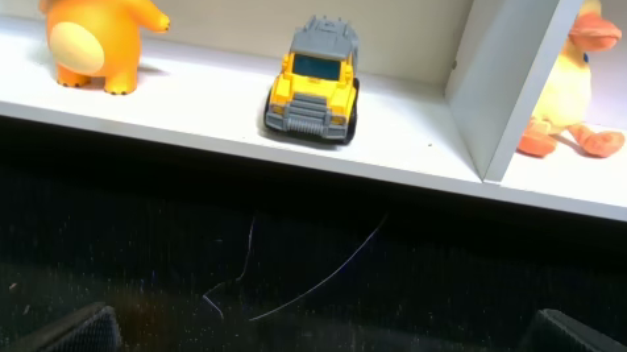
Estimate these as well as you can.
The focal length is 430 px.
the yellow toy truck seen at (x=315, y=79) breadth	5.3 cm
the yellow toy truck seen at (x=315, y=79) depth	28.5 cm
